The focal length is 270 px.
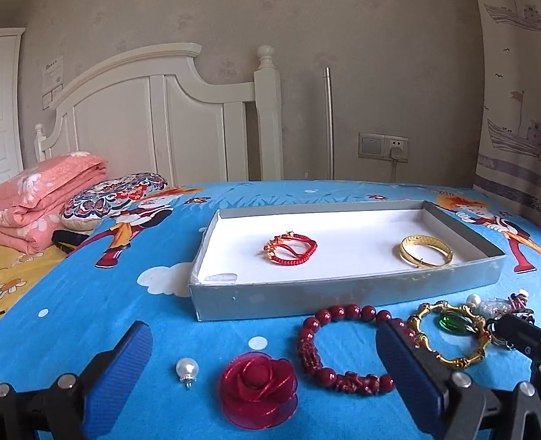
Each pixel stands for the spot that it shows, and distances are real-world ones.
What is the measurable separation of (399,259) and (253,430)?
0.218m

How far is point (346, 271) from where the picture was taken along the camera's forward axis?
0.245m

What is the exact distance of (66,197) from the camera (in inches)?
34.76

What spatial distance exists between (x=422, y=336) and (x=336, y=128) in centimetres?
83.7

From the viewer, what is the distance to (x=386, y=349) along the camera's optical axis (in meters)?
0.096

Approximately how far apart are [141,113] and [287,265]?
104.6 cm

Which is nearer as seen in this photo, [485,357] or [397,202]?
[485,357]

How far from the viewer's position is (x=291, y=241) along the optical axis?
30.4 centimetres

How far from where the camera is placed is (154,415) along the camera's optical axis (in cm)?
11.2

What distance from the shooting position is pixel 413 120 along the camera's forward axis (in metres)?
0.797

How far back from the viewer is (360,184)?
575mm

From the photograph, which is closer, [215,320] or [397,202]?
[215,320]

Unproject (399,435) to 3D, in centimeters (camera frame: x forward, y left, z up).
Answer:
(9.4, -6.7, -10.7)

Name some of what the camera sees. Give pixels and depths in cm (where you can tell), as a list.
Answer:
- white headboard (159,115): 97.6 cm
- pearl (187,369): 13.7 cm
- grey tray (345,294): 18.7 cm
- gold bangle (425,251)
- dark red bead bracelet (343,352)
- red cord bracelet (291,248)

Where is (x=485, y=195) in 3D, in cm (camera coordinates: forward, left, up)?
(54.7, -55.8, 8.0)

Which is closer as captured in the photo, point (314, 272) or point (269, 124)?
point (314, 272)

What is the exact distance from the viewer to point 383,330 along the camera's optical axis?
10.1 centimetres

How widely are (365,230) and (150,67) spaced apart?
1.053 m
